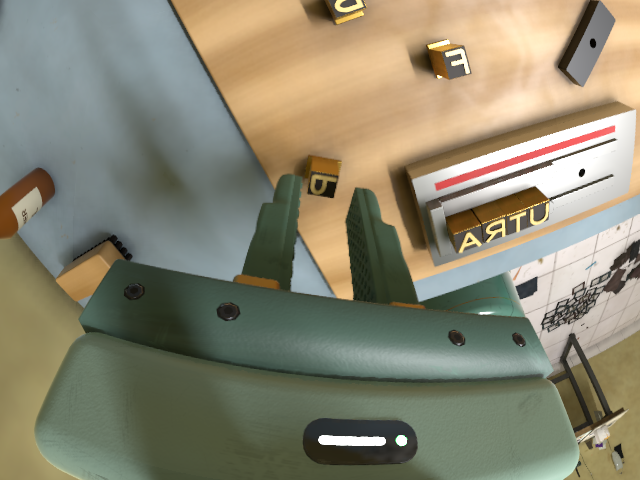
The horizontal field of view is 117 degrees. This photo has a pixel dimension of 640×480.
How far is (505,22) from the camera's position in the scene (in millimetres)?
124

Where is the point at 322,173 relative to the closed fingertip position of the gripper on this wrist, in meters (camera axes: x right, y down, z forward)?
(-0.001, -0.015, 0.011)

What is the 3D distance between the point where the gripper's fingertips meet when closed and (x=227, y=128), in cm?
8.2

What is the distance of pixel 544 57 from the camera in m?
0.133

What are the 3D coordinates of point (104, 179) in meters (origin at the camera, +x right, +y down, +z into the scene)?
(-0.164, -0.046, 0.198)

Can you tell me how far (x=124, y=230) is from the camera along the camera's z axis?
0.742 ft

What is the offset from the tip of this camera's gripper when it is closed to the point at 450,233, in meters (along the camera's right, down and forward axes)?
(0.072, 0.016, 0.017)

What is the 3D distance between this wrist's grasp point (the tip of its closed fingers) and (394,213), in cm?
6.9

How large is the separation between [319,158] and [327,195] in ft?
0.078

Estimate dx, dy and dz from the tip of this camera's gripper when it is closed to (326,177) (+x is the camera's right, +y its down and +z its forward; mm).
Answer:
(1, -13, 11)

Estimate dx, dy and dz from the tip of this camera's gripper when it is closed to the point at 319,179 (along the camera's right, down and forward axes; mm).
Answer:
(-2, -12, 13)

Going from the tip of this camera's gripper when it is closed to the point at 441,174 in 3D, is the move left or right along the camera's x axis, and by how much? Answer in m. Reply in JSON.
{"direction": "right", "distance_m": 0.065}

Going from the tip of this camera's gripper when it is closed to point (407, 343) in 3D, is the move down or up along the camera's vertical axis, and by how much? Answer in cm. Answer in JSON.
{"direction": "down", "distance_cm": 4.2}

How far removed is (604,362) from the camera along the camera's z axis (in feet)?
5.672

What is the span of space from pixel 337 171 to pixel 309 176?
0.053 ft

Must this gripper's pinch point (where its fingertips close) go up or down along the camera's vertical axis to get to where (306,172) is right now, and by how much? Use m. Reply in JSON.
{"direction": "up", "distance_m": 0.020}

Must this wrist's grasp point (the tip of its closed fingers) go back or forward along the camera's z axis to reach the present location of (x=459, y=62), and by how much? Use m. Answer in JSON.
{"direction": "back", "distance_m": 0.028}

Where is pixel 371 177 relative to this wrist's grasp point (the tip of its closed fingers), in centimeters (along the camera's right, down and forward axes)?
(2.9, -1.8, 3.6)

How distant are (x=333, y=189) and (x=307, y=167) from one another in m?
0.025

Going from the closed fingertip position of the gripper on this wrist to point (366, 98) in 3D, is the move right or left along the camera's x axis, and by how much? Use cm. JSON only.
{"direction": "right", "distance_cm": 2.3}
